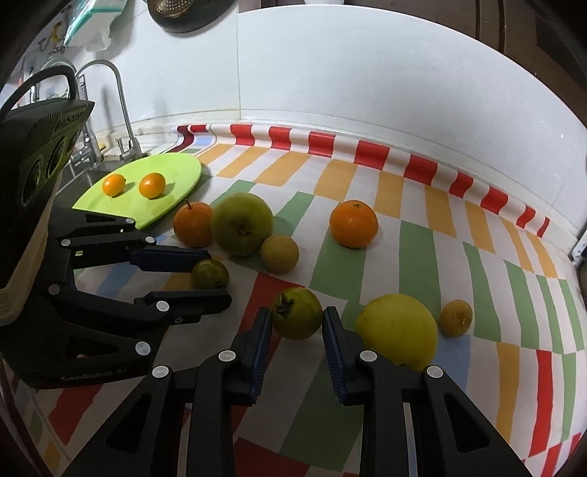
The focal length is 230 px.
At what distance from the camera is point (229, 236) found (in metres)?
0.16

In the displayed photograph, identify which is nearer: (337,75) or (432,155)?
(337,75)

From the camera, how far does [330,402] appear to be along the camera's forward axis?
4.19 inches

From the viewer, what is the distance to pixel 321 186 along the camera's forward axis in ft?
0.84

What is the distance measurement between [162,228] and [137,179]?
0.15 metres

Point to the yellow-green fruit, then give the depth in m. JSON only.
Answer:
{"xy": [298, 313], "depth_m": 0.110}

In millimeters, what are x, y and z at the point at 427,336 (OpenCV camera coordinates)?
(63, 41, 91)

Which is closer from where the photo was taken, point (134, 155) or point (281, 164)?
point (281, 164)

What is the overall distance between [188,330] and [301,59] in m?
0.35

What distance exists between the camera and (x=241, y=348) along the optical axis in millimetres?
86

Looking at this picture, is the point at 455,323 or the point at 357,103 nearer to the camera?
the point at 455,323

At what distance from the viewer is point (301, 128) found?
29.8 cm

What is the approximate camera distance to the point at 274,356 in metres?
0.12

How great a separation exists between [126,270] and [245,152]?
25.1 cm

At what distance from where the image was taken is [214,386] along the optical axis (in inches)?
2.39

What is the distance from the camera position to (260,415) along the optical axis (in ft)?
0.33

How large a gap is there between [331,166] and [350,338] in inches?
10.06

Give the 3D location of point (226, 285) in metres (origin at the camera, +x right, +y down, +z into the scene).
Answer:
(-0.046, 0.022, 0.145)
